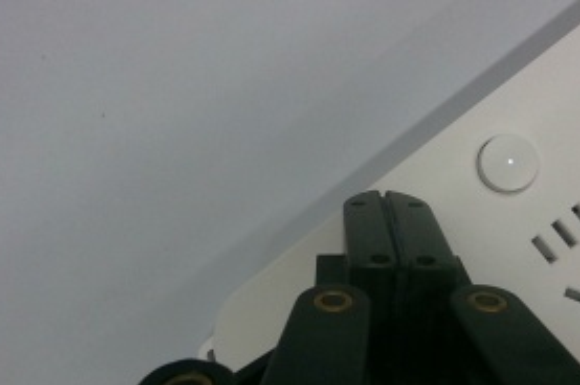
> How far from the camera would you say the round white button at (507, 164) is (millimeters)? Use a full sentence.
From the lens, the round white button at (507, 164) is about 111 millimetres away.
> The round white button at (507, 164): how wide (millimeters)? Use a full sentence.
The true width of the round white button at (507, 164) is 14 millimetres.
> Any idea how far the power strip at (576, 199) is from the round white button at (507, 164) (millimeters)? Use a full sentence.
The distance from the power strip at (576, 199) to the round white button at (507, 164) is 19 millimetres.
